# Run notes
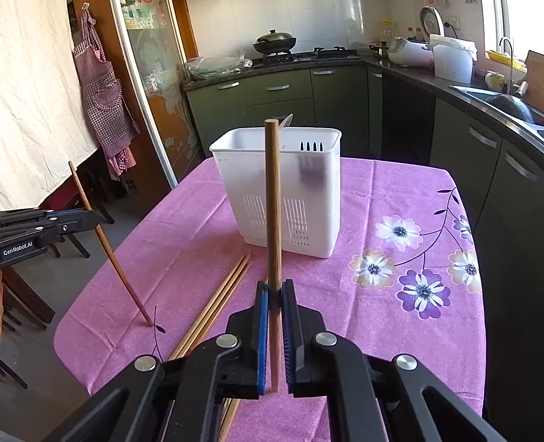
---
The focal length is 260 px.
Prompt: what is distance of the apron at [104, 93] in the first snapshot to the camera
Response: 1.023 m.

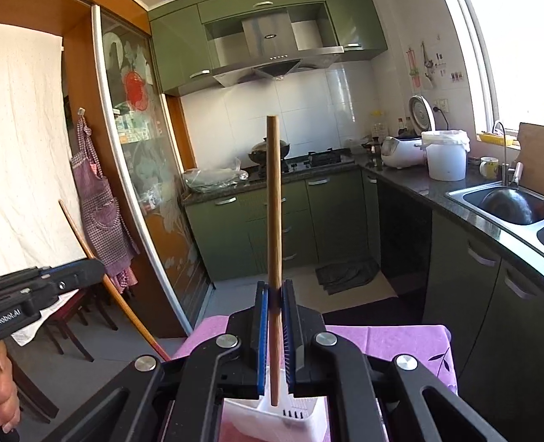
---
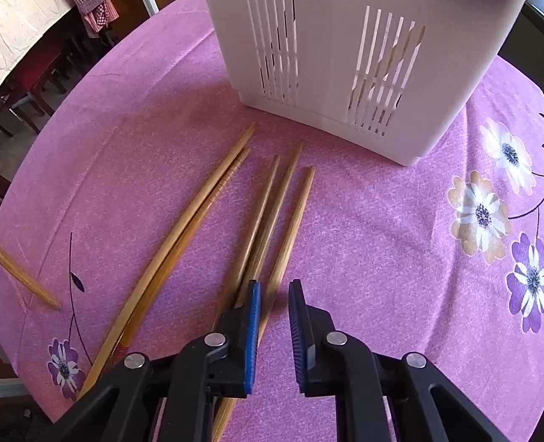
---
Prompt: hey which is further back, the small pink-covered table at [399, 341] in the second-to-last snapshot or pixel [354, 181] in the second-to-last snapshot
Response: Pixel [354, 181] in the second-to-last snapshot.

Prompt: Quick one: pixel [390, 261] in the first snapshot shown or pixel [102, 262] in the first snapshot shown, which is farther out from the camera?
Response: Pixel [102, 262] in the first snapshot shown.

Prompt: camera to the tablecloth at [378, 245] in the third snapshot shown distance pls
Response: 0.135 m.

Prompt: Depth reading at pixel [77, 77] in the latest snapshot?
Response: 1.474 m.

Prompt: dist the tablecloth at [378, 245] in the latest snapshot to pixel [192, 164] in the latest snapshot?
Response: 0.125 m.

